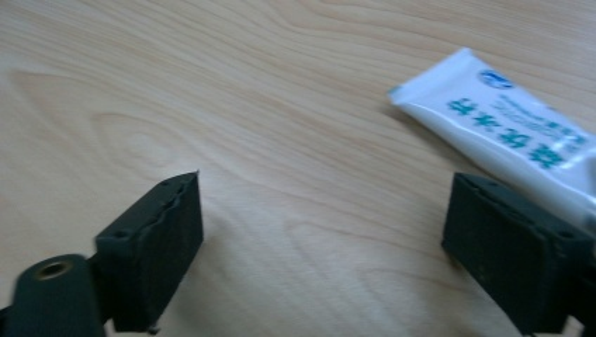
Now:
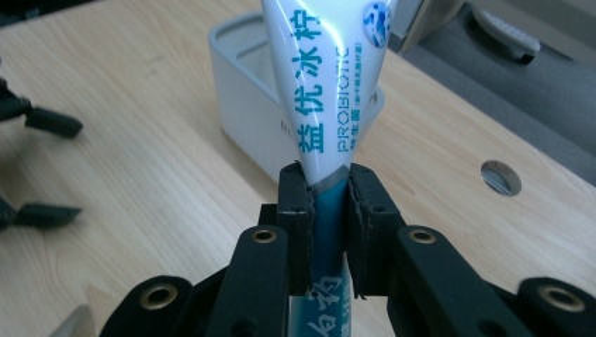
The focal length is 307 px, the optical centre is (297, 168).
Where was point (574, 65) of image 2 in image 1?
out of view
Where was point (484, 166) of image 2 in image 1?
out of view
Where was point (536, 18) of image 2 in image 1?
out of view
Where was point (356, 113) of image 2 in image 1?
moved
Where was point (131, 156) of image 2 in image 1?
out of view
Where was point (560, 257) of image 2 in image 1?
out of view
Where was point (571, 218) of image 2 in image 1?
out of view
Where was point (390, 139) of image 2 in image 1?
out of view
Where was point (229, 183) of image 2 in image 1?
out of view
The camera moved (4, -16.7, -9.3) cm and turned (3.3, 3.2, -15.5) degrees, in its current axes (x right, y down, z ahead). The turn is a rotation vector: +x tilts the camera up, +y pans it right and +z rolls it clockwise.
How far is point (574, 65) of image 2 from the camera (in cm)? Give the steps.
Same point in image 1: out of view, so can't triangulate
Depth by eye: about 160.0 cm
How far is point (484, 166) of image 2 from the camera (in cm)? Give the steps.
Same point in image 1: out of view, so can't triangulate
Depth by eye: about 37.3 cm
